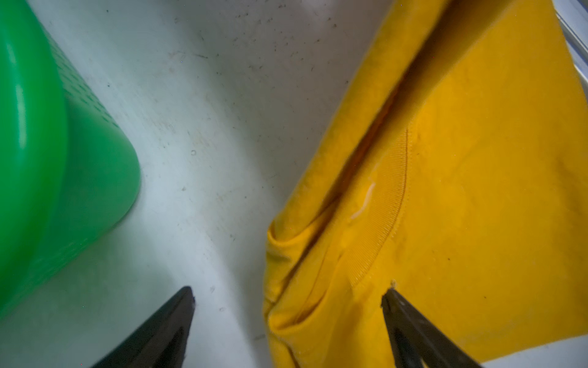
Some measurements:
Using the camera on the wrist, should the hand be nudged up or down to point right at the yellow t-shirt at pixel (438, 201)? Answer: up
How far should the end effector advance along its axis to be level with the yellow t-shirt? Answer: 53 mm
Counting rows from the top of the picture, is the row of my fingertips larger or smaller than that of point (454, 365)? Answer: smaller
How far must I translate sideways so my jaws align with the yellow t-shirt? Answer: 97 mm to the right
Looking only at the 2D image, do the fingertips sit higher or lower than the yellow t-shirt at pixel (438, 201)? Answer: lower
